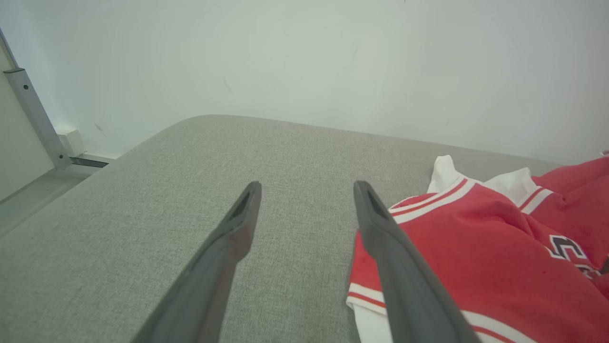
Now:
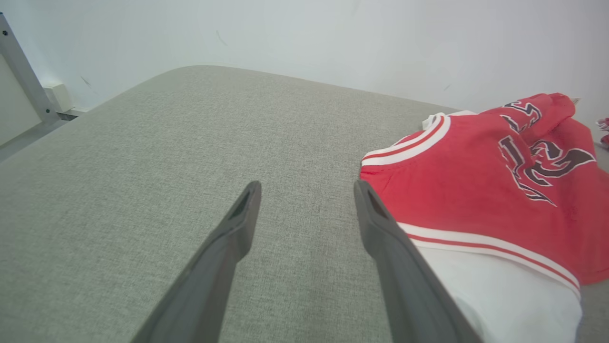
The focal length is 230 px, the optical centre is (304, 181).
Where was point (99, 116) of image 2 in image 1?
[112, 178]
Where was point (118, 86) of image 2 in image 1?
[129, 131]
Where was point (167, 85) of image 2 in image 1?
[176, 139]
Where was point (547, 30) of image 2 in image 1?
[541, 66]
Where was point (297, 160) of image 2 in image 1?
[305, 222]
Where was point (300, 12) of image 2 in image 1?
[301, 61]
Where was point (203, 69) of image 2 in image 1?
[211, 120]
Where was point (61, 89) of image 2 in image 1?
[74, 135]
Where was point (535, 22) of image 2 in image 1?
[528, 59]
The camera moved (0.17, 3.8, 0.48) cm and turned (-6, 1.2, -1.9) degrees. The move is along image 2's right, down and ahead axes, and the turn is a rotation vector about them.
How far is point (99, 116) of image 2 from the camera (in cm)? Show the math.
Match in image 1: (112, 178)
Lens distortion: too large to triangulate
Estimated depth ≈ 27.3 cm
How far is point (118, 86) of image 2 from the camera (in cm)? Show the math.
Match in image 1: (129, 131)
Lens distortion: too large to triangulate
Estimated depth ≈ 65.7 cm
